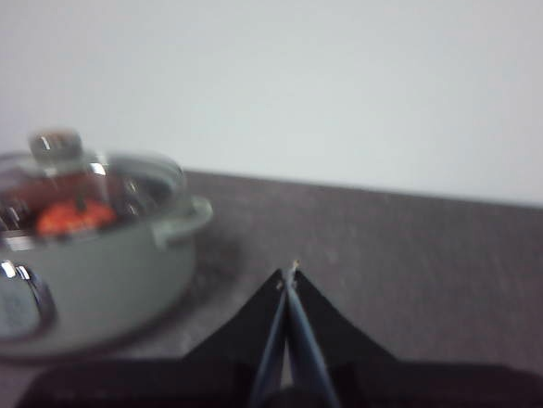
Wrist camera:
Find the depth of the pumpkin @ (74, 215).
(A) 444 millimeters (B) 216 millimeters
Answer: (A) 444 millimeters
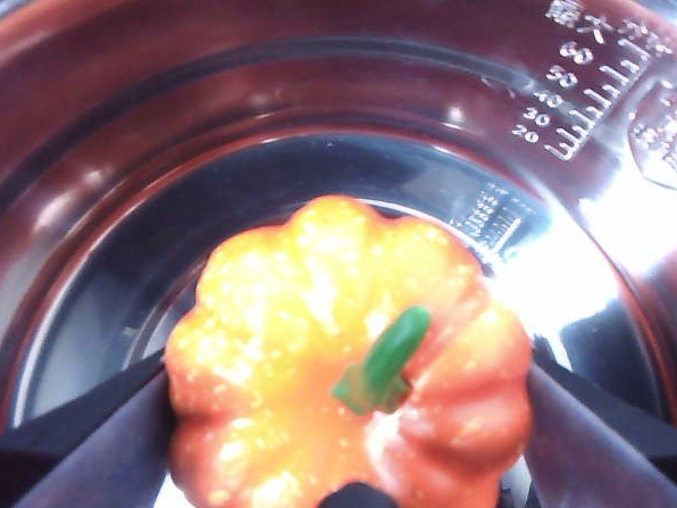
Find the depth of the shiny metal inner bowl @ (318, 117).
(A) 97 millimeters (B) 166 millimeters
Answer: (B) 166 millimeters
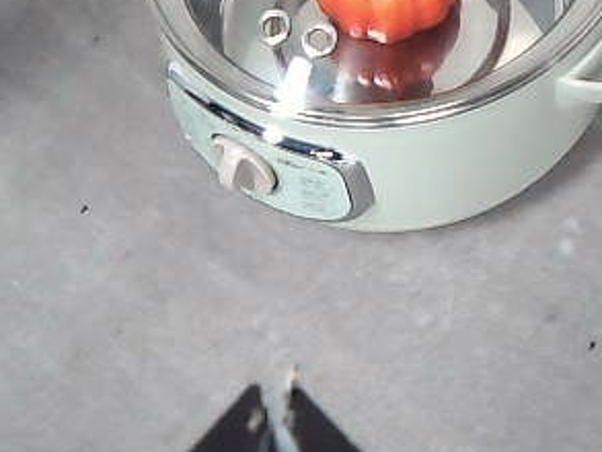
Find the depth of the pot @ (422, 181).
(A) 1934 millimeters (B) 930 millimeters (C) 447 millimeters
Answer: (C) 447 millimeters
